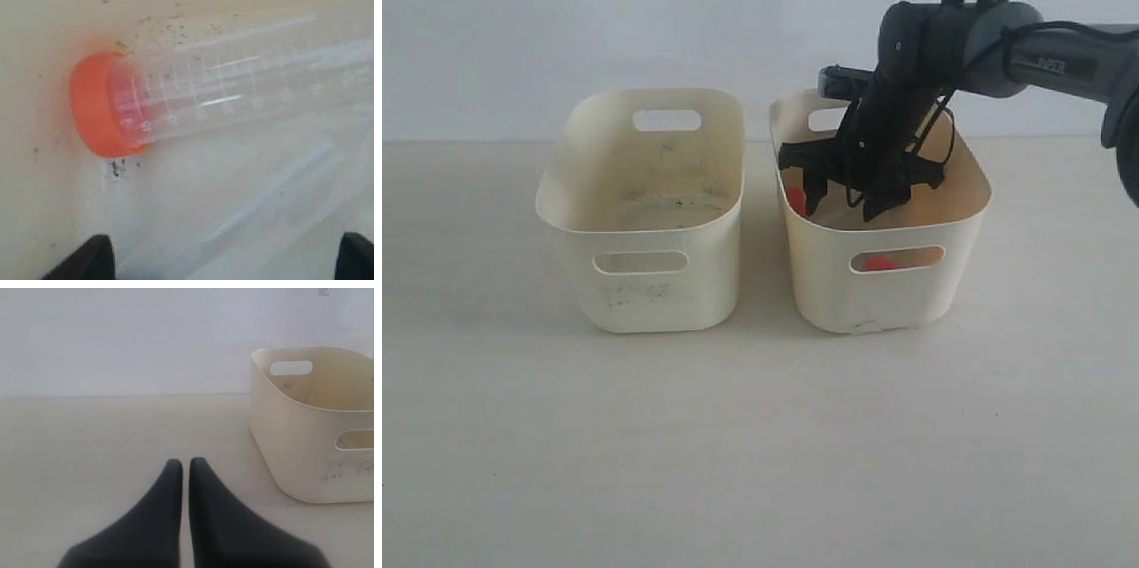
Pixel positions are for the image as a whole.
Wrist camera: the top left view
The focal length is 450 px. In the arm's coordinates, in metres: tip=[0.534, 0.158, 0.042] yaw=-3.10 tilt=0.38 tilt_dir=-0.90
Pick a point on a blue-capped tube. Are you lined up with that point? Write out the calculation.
Blue-capped tube: at (238, 221)
Going straight down, the gripper lands at: (250, 231)
Offset right in the picture ≈ -0.005 m
Offset up in the picture ≈ 0.003 m
Picture right, in the arm's axes = (cos(yaw), sin(yaw)) = (cos(-3.10), sin(-3.10)) = (-0.999, -0.042)
Picture up, in the arm's axes = (-sin(yaw), cos(yaw)) = (0.042, -0.999)
Move = offset right · picture right + offset up · picture up = -0.005 · (-0.999, -0.042) + 0.003 · (0.042, -0.999) = (0.005, -0.003) m
Target = tip + move = (0.534, 0.158) + (0.005, -0.003) = (0.539, 0.155) m
Distance to move = √(0.005² + (-0.003)²) = 0.006 m
Lined up (within 0.02 m)? 0.006 < 0.02, so yes
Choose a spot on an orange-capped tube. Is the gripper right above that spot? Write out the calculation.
Orange-capped tube: at (247, 84)
Going straight down, the gripper lands at: (250, 231)
Offset right in the picture ≈ -0.001 m
Offset up in the picture ≈ 0.051 m
Picture right, in the arm's axes = (cos(yaw), sin(yaw)) = (cos(-3.10), sin(-3.10)) = (-0.999, -0.042)
Picture up, in the arm's axes = (-sin(yaw), cos(yaw)) = (0.042, -0.999)
Move = offset right · picture right + offset up · picture up = -0.001 · (-0.999, -0.042) + 0.051 · (0.042, -0.999) = (0.003, -0.051) m
Target = tip + move = (0.534, 0.158) + (0.003, -0.051) = (0.537, 0.107) m
Distance to move = √(0.003² + (-0.051)²) = 0.051 m
Lined up (within 0.02 m)? 0.051 ≥ 0.02, so no
